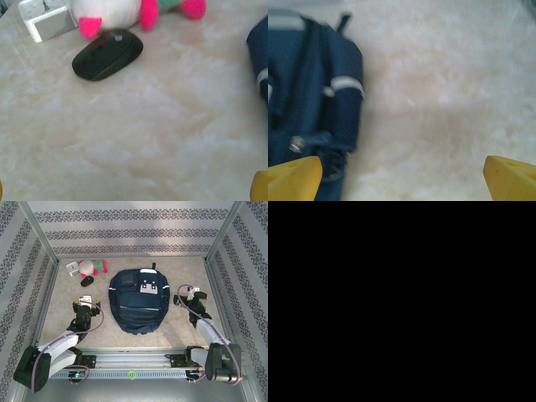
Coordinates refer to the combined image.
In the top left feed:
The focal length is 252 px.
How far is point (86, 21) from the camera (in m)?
0.342
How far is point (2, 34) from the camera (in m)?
0.438
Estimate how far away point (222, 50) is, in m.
0.319
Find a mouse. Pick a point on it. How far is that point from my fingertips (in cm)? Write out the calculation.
Where the fingertips would meet: pixel (125, 182), depth ≈ 9.4 cm
Mouse: pixel (107, 54), depth ≈ 30.8 cm
Forward = object depth − fingertip depth = 30.8 − 9.4 = 21.4 cm
Right of the fingertips ≈ -2.0 cm
Down from the fingertips ≈ -7.9 cm
Distance = √(forward² + right² + down²) = √(21.4² + (-2.0)² + (-7.9)²) = 22.9 cm
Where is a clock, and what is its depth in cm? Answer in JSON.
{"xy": [47, 13], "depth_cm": 37.6}
